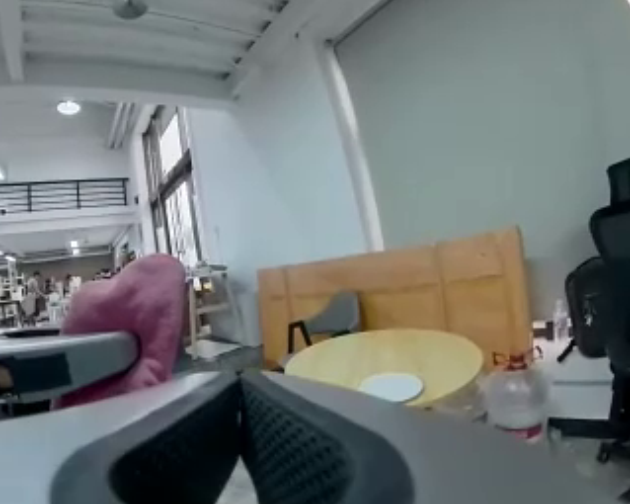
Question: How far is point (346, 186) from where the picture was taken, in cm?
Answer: 195 centimetres

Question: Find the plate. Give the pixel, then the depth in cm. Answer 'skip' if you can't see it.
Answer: (393, 384), 74 centimetres

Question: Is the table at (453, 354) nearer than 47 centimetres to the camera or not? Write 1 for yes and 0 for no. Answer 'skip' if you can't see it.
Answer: 0

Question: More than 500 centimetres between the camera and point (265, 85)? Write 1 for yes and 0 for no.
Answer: 0

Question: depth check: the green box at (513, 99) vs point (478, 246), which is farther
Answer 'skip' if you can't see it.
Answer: skip

